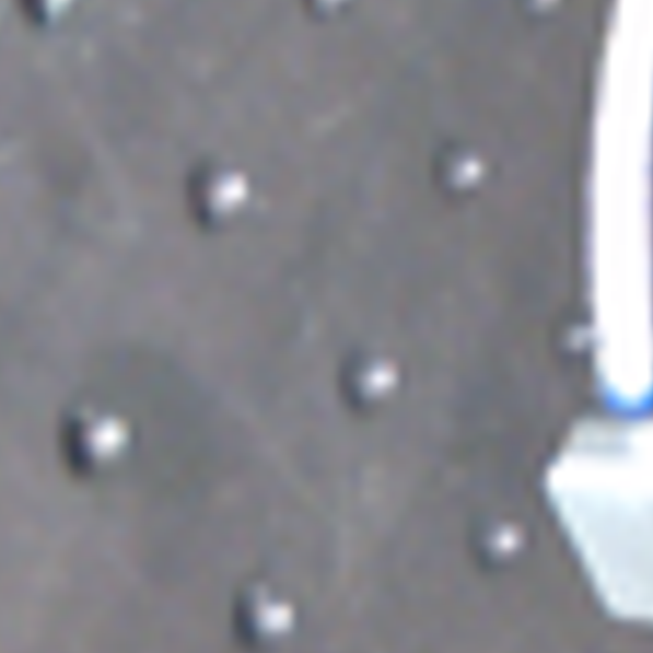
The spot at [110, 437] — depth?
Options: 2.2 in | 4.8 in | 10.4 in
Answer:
4.8 in
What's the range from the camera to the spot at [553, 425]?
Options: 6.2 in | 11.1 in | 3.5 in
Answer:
6.2 in
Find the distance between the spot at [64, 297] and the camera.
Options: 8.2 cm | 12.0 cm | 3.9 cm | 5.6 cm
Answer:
12.0 cm
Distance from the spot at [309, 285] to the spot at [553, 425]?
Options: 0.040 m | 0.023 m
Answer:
0.040 m
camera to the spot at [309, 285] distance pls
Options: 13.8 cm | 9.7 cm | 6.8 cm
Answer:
13.8 cm
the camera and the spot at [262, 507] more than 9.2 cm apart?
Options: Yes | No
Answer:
Yes
